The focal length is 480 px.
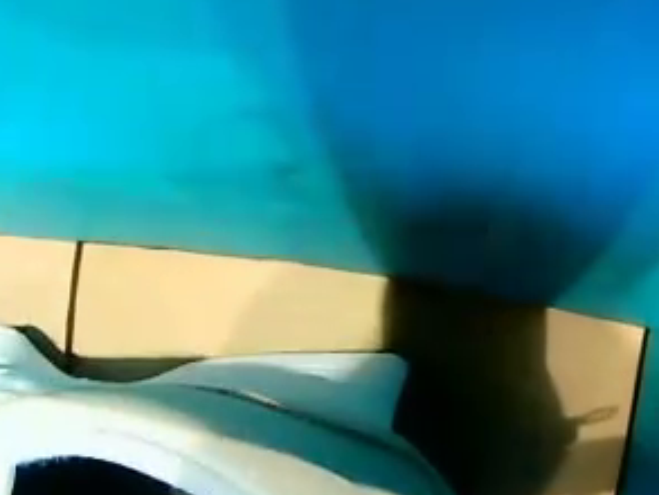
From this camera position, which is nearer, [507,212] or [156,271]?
[507,212]

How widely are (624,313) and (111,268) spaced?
0.584 ft

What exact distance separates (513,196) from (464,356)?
0.079 m

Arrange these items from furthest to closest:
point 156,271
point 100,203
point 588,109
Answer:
point 156,271, point 100,203, point 588,109

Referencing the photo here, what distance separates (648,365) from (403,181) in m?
0.107

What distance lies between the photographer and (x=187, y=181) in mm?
97

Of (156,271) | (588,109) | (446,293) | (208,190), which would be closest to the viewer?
(588,109)

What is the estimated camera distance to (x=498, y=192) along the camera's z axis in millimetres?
73

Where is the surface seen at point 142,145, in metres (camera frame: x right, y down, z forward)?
(-0.035, -0.020, 0.082)

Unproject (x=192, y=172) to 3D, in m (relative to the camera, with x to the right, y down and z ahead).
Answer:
(-0.028, -0.016, 0.092)

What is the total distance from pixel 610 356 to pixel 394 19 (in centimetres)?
13.3

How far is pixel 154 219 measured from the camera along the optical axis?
129mm

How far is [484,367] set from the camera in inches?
5.38

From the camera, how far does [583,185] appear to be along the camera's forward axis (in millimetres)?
62

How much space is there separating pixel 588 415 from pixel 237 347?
0.118 metres

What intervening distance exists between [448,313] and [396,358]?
23mm

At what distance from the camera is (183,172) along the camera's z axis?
0.305ft

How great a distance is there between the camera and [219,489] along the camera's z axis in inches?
2.81

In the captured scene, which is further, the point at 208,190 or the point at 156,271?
the point at 156,271

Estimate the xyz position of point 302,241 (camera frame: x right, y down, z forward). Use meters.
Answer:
(-0.007, -0.002, 0.128)

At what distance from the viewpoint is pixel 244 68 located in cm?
5.6

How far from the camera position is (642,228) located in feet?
0.224

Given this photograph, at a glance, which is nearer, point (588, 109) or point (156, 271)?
point (588, 109)
